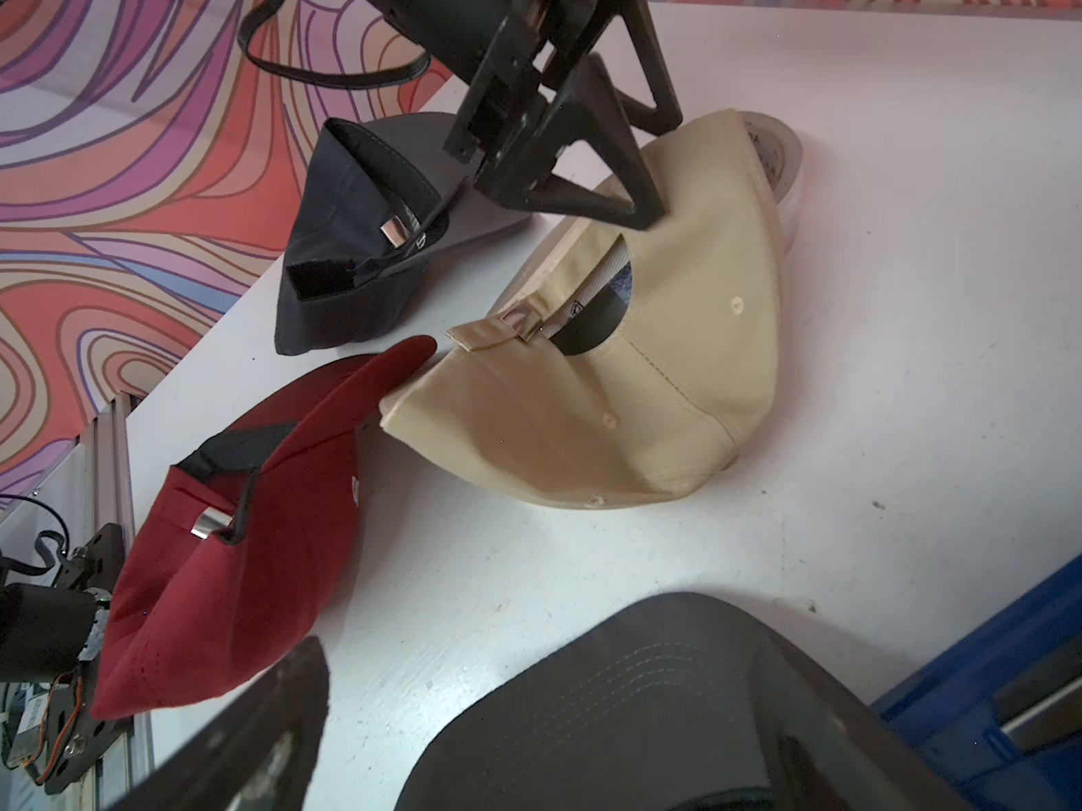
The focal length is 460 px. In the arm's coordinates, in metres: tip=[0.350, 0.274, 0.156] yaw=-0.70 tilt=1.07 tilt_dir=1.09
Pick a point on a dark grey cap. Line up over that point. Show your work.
Dark grey cap: pixel (620, 687)
Spot straight below the gripper: (657, 689)
Gap right in the picture ≈ -0.016 m
Gap up in the picture ≈ 0.001 m
Picture right, in the arm's axes = (cos(yaw), sin(yaw)) = (cos(-0.70), sin(-0.70)) = (0.765, -0.644)
Picture up, in the arm's axes = (-sin(yaw), cos(yaw)) = (0.644, 0.765)
Move = gap right × picture right + gap up × picture up = -0.016 × (0.765, -0.644) + 0.001 × (0.644, 0.765) = (-0.012, 0.011) m
New position = tip + move = (0.350, 0.274) + (-0.012, 0.011) = (0.338, 0.285) m
Distance to move = √((-0.012)² + 0.011²) = 0.016 m
Lined up before the move (within 0.02 m)? 0.016 < 0.02, so yes
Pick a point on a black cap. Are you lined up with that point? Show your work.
Black cap: pixel (349, 273)
Spot straight below the gripper: (657, 689)
Gap right in the picture ≈ -0.200 m
Gap up in the picture ≈ 0.266 m
Picture right, in the arm's axes = (cos(yaw), sin(yaw)) = (cos(-0.70), sin(-0.70)) = (0.765, -0.644)
Picture up, in the arm's axes = (-sin(yaw), cos(yaw)) = (0.644, 0.765)
Move = gap right × picture right + gap up × picture up = -0.200 × (0.765, -0.644) + 0.266 × (0.644, 0.765) = (0.018, 0.332) m
New position = tip + move = (0.350, 0.274) + (0.018, 0.332) = (0.368, 0.606) m
Distance to move = √(0.018² + 0.332²) = 0.332 m
Lined up (within 0.02 m)? 0.332 ≥ 0.02, so no
